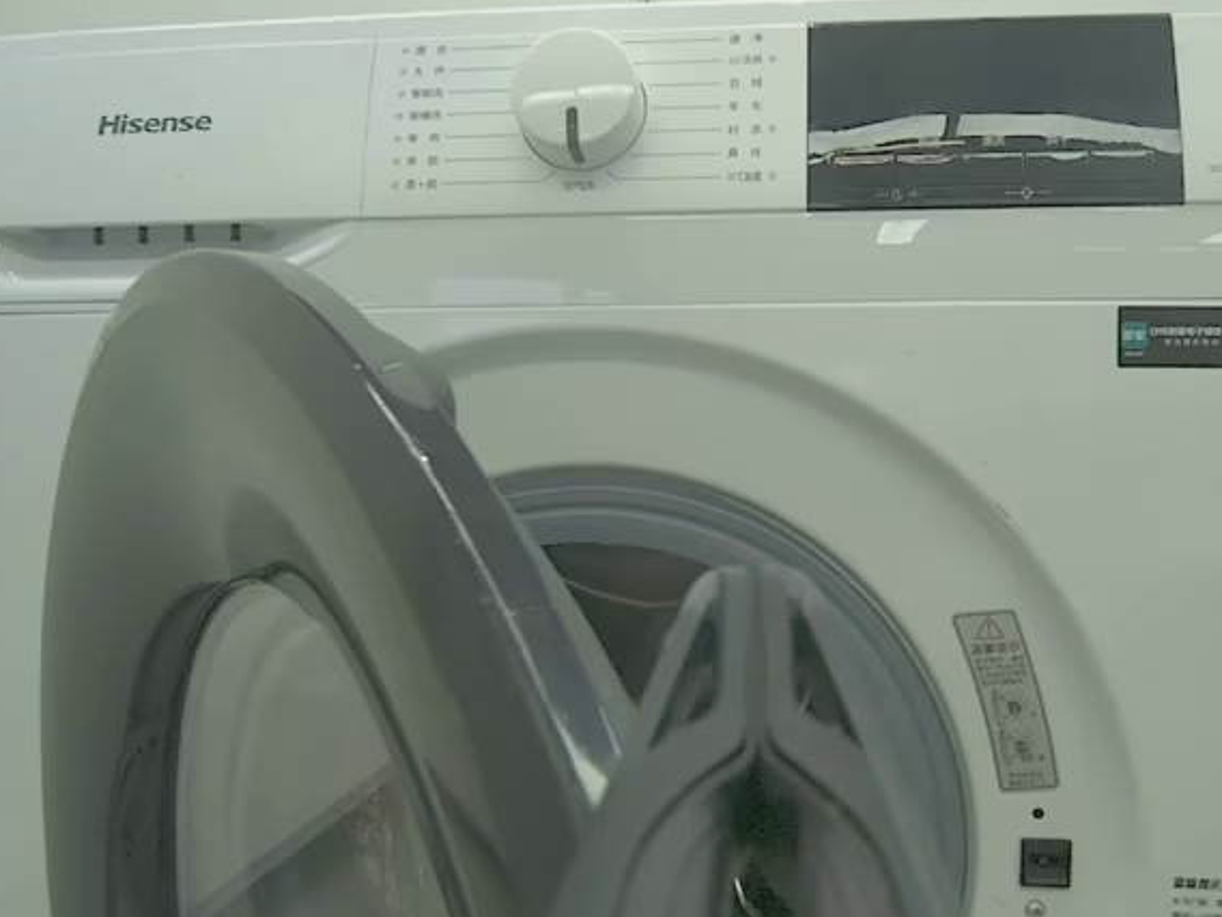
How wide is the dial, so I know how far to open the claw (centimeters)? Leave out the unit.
5.1
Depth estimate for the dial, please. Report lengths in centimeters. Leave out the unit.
41.8
